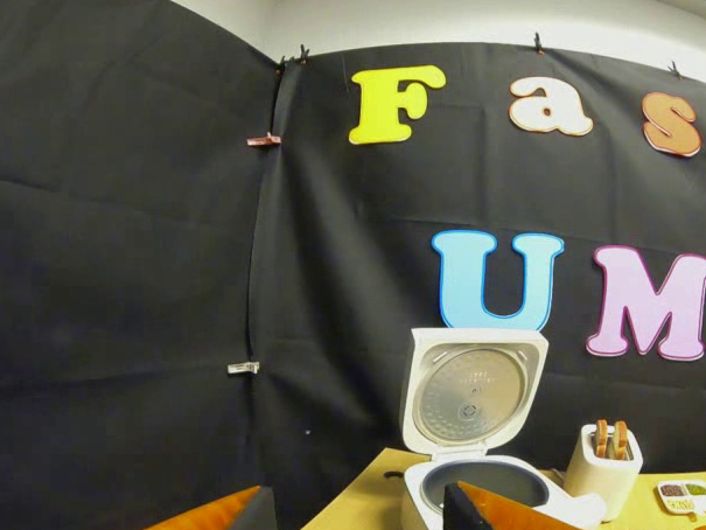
Q: From where this photo was taken, how far away is pixel x=203, y=362 (mm)?
A: The camera is 844 mm from pixel x=203, y=362.
Q: Range to pixel x=90, y=510 (mm)?
A: The depth is 462 mm.
Q: Okay, pixel x=533, y=248 versus pixel x=240, y=529: which one's closer to the camera?
A: Pixel x=240, y=529, I think.
Q: Say the depth of pixel x=212, y=207. In mm, please.
A: Close to 915 mm.
Q: What distance is there between pixel x=212, y=207 and pixel x=90, y=510 (mm)?
A: Around 873 mm, point to point.
Q: What is the depth value of pixel x=313, y=337 (mm)?
A: Somewhere near 1017 mm.
Q: is the camera less than 300 mm away from pixel x=642, y=272
A: no
